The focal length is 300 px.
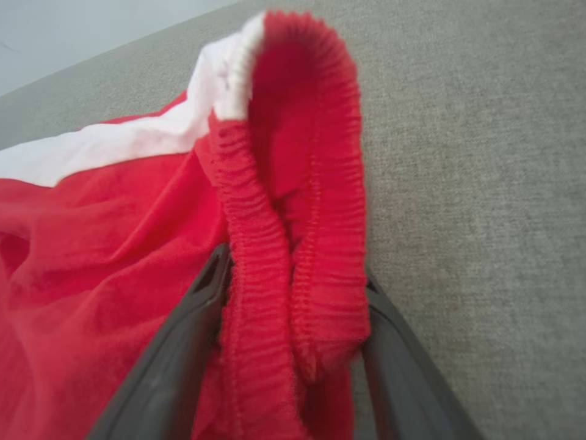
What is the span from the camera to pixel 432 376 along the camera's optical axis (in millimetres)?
61

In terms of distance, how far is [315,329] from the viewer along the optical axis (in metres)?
0.077

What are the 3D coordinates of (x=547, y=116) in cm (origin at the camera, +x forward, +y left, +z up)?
(10.0, -8.8, 3.6)

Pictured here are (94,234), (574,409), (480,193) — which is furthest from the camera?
(94,234)

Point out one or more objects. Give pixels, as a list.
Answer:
- bunched elastic waistband [301, 202]

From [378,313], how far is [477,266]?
0.032 meters

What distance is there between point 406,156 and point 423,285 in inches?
1.79

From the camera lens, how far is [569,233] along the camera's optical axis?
0.264ft

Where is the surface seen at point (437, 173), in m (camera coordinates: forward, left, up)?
(0.098, -0.047, 0.015)

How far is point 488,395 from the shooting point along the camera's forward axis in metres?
0.068

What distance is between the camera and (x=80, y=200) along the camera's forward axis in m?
0.133

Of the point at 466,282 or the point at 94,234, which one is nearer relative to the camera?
the point at 466,282

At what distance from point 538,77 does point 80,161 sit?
205 mm

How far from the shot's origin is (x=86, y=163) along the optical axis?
146 mm

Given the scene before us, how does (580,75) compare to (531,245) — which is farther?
(580,75)

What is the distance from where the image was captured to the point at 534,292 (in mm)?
76

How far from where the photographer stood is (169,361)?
65 millimetres

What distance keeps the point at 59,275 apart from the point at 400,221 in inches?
5.18
